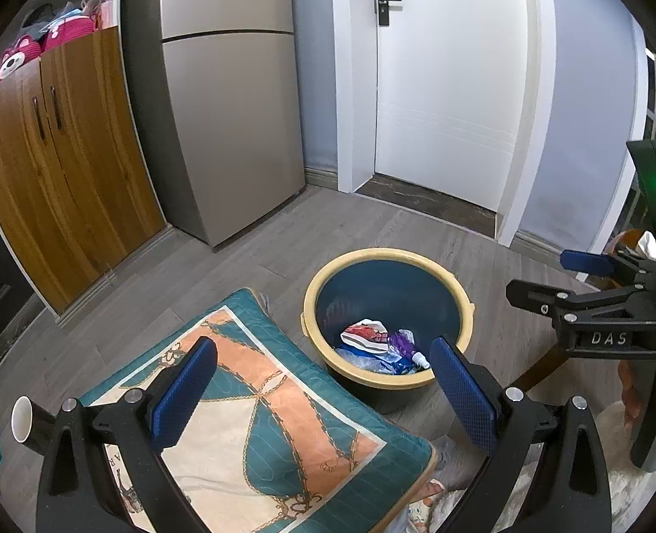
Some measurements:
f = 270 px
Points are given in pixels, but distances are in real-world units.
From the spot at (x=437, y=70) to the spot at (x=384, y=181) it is 64.5cm.
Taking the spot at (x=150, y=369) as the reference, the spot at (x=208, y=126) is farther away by 34.6cm.
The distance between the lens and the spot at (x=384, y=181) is 130.8cm.
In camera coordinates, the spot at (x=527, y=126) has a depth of 66.8cm.
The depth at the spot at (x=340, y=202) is 114.9cm.
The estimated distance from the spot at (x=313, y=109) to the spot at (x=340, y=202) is 44.7cm.
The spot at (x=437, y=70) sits 84.6cm from the camera.
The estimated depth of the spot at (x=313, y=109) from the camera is 102.9cm.
